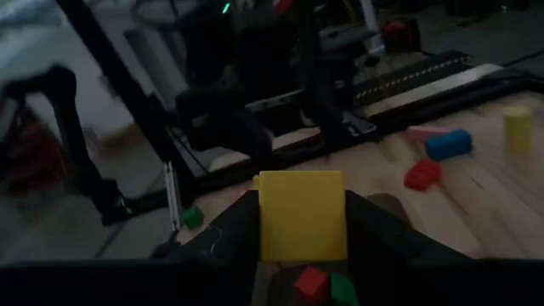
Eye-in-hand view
[request] Of the point at (504,233) and the yellow cube near (303,215), which is a longer way from the camera?
[reply] Of the two, the point at (504,233) and the yellow cube near (303,215), the farther is the point at (504,233).
[request] Ranking the point at (35,201) and the point at (210,235) by distance from the camera, which comes out farther?
[reply] Of the point at (35,201) and the point at (210,235), the more remote from the camera is the point at (35,201).
[request] Guess how far the point at (470,93) is from the lens.
[reply] The point at (470,93) has a depth from the camera of 21.4 in.
[request] From where the camera stands, is the point at (286,210) or the point at (77,61) closer?
[reply] The point at (286,210) and the point at (77,61) differ in depth, and the closer of them is the point at (286,210).
[request] From the camera, how far is the point at (14,178)?
[reply] The camera sees the point at (14,178) at a depth of 139.4 in.
[request] What's the spatial distance between the point at (35,201) and the yellow cube near (303,215)?
[reply] The distance from the point at (35,201) to the yellow cube near (303,215) is 192.5 in.
